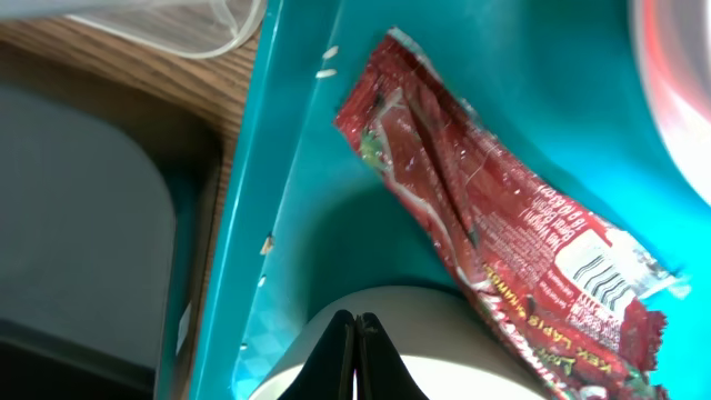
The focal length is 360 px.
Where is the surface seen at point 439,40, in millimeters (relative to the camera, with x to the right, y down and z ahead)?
(24, -48, 107)

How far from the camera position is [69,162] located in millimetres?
144

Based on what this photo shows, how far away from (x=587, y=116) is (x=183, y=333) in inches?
6.63

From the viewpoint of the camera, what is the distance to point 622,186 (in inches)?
4.58

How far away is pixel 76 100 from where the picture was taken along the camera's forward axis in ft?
0.334

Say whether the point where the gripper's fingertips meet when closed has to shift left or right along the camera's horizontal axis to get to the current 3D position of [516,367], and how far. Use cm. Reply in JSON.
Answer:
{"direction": "right", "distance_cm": 4.6}

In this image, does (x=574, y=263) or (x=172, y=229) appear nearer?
(x=172, y=229)

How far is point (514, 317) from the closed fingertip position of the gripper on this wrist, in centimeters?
4.9

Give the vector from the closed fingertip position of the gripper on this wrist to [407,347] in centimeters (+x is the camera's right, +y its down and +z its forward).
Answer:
(1.5, 0.8, 0.7)

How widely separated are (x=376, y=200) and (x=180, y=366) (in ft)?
0.379

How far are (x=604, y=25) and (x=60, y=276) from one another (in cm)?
24.1

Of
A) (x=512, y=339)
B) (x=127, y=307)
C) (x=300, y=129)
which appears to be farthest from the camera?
(x=127, y=307)

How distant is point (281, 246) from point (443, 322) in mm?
69

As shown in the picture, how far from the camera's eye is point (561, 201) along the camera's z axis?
4.69 inches

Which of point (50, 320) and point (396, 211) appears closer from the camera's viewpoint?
point (396, 211)

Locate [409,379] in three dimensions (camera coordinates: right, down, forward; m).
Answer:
(0.009, 0.030, 0.061)

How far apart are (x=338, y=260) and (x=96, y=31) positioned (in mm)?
118

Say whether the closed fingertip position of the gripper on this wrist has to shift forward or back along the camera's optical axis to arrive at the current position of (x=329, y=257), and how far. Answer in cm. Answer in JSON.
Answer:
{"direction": "forward", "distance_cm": 5.1}

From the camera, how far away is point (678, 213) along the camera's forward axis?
0.385ft

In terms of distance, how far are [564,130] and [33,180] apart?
20.5 centimetres

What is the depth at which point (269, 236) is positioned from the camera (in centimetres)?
14.5

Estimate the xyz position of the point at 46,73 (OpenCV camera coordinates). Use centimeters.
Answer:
(-10.4, -4.3, 12.0)

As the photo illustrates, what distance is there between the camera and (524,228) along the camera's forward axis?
0.396ft

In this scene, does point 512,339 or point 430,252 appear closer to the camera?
point 512,339

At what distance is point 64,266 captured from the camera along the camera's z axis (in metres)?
0.170

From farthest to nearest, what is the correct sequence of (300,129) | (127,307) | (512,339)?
1. (127,307)
2. (300,129)
3. (512,339)

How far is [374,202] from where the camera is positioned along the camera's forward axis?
0.133 m
